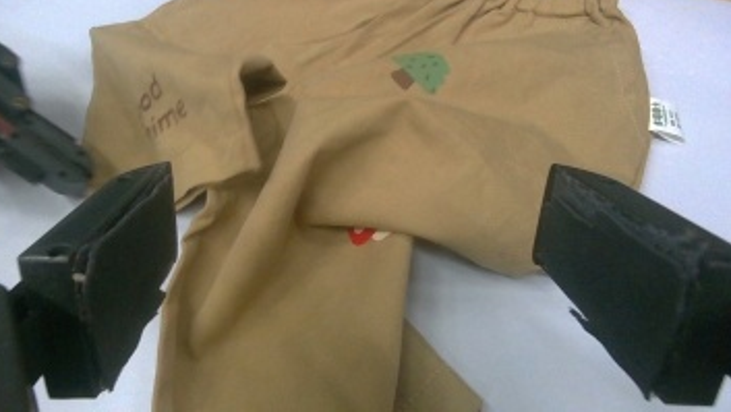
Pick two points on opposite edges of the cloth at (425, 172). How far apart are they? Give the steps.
Physical size ~ 23.3 cm
Endpoints: (185, 237), (647, 113)
Size in pixels = sqrt((647 - 185)**2 + (237 - 113)**2) = 478 px
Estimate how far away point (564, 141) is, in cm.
21.9
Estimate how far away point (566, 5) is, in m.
0.286
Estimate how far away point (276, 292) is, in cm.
18.9
